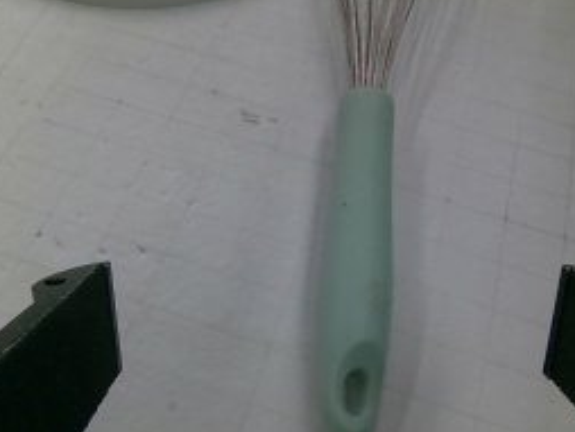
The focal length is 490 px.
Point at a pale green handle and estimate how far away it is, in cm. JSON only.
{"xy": [354, 301], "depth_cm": 15.0}
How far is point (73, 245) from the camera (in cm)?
17.9
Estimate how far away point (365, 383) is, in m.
0.15
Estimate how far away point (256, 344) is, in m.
0.17
